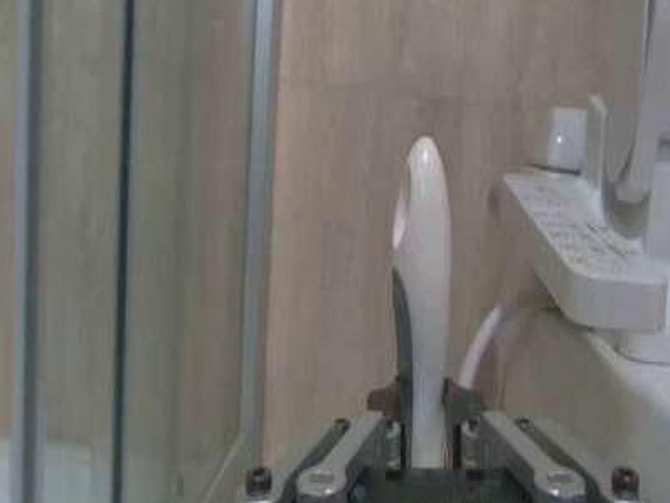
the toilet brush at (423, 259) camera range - 0.186 m
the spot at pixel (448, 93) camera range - 0.801 m
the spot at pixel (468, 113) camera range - 0.802 m
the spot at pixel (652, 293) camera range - 0.316 m
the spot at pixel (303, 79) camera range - 0.803 m
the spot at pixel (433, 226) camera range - 0.188 m
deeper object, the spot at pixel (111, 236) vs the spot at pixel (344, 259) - The spot at pixel (344, 259)
